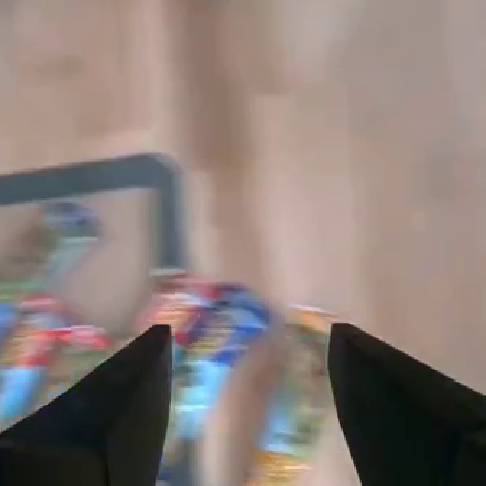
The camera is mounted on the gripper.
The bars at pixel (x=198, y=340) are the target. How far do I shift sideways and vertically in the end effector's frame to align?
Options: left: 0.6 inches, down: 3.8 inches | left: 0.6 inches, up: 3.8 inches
left: 0.6 inches, down: 3.8 inches
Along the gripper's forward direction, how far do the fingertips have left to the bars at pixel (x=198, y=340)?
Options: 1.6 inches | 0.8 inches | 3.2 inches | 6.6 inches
6.6 inches
